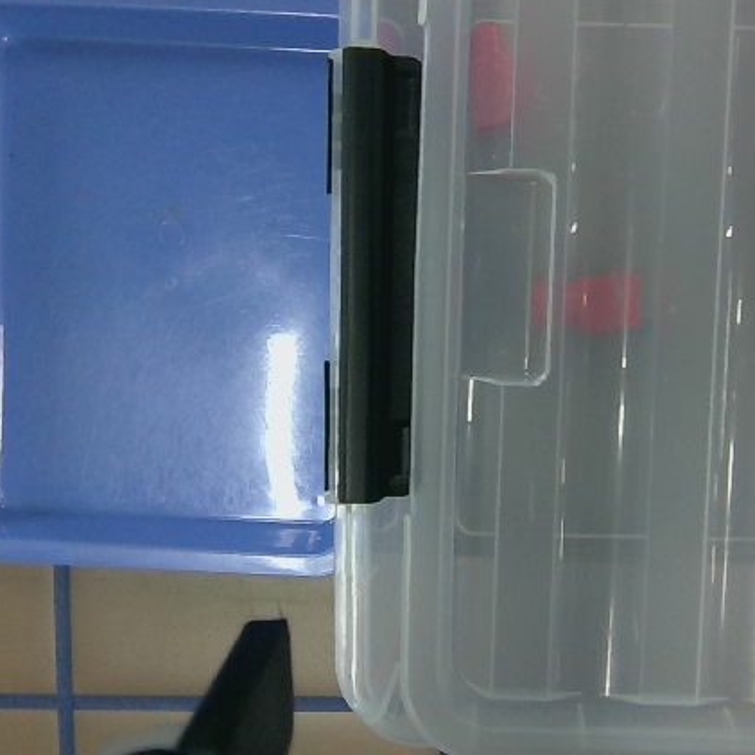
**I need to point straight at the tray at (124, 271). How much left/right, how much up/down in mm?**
Left 226 millimetres and up 55 millimetres.

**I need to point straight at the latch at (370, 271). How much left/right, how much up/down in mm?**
Left 57 millimetres and up 62 millimetres.

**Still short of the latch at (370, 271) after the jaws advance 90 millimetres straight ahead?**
Yes.

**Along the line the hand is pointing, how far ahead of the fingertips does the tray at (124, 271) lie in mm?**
339 millimetres.

